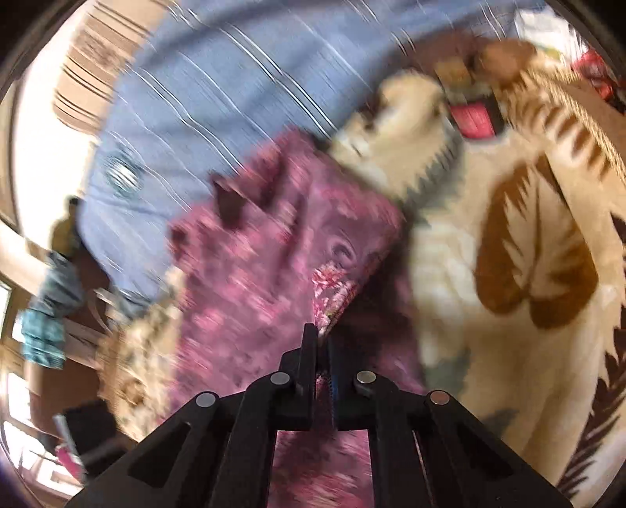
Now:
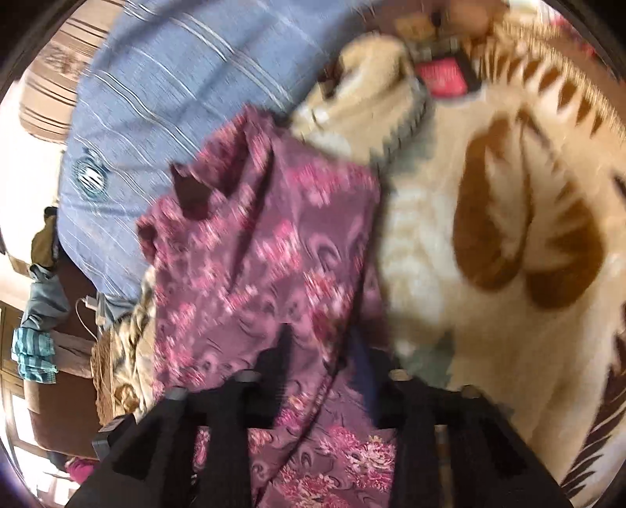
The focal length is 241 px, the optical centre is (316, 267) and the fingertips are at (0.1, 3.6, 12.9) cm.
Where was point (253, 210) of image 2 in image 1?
[296, 228]
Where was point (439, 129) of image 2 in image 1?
[467, 170]
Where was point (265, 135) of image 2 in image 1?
[307, 158]
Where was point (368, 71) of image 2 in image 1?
[407, 108]
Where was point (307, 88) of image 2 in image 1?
[347, 116]
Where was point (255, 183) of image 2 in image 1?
[297, 203]
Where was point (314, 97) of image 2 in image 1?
[354, 126]
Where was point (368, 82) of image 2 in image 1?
[406, 118]
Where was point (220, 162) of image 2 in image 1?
[262, 180]
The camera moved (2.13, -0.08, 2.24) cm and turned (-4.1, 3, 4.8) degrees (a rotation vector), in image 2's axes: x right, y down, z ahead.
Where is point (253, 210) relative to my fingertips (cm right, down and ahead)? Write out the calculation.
Match in image 1: (296, 228)
Lens distortion: too large to triangulate
Depth: about 23.1 cm
Right of the camera: about -6.3 cm
Down from the camera: about -5.6 cm
Offset = (right, down, depth) - fingertips = (-6.3, -5.6, 23.1) - (0.1, 3.6, 12.9) = (-6.4, -9.2, 10.2) cm
Is that point where the fingertips would close? no
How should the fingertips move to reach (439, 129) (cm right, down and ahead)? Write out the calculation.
Match in image 1: (467, 170)
Lens distortion: too large to triangulate
Depth: about 14.5 cm
Right of the camera: about 9.4 cm
Down from the camera: about -10.6 cm
Offset = (right, down, depth) - fingertips = (9.4, -10.6, 14.5) - (0.1, 3.6, 12.9) = (9.3, -14.2, 1.6) cm
Is that point where the fingertips would close? no
